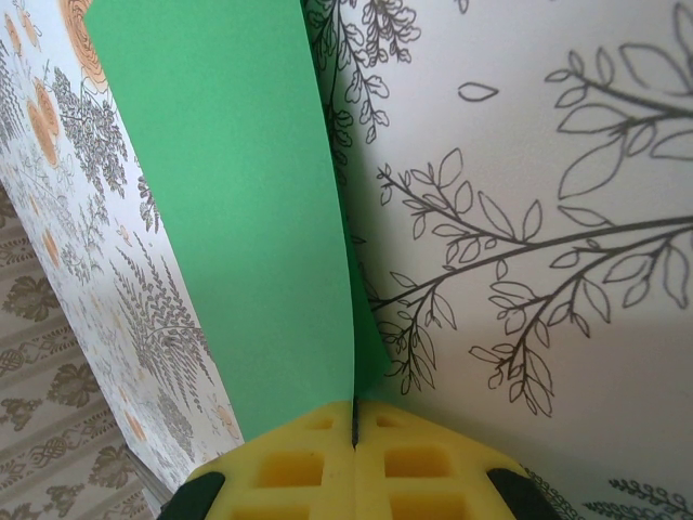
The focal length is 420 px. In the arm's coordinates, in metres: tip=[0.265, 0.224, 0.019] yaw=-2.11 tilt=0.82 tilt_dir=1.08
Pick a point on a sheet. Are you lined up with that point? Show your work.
Sheet: pixel (227, 195)
Going straight down, the gripper lands at: (378, 402)
Gap right in the picture ≈ -0.047 m
Gap up in the picture ≈ 0.041 m
Picture right, in the arm's axes = (cos(yaw), sin(yaw)) = (cos(-2.11), sin(-2.11)) = (-0.513, -0.858)
Picture up, in the arm's axes = (-sin(yaw), cos(yaw)) = (0.858, -0.513)
Move = gap right × picture right + gap up × picture up = -0.047 × (-0.513, -0.858) + 0.041 × (0.858, -0.513) = (0.059, 0.019) m
Goal = tip + move = (0.265, 0.224) + (0.059, 0.019) = (0.324, 0.243) m
Length of the move = √(0.059² + 0.019²) = 0.062 m
Lined up (within 0.02 m)? 0.062 ≥ 0.02, so no
